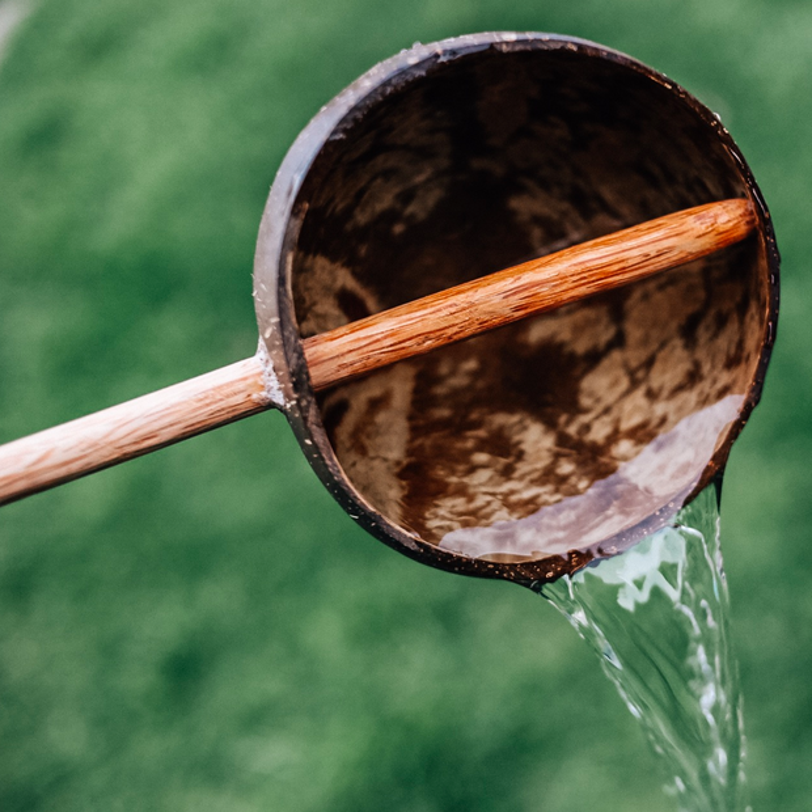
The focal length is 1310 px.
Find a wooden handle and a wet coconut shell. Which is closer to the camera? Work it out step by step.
Wooden handle: pixel (524, 290), depth ~ 28.6 cm
Wet coconut shell: pixel (538, 380), depth ~ 33.4 cm
Compare the depths: 28.6 < 33.4
Closer: wooden handle
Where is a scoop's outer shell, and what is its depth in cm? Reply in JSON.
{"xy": [282, 269], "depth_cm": 25.7}
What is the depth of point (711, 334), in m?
0.31
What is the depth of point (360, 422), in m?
0.31
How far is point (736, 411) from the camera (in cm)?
29.4
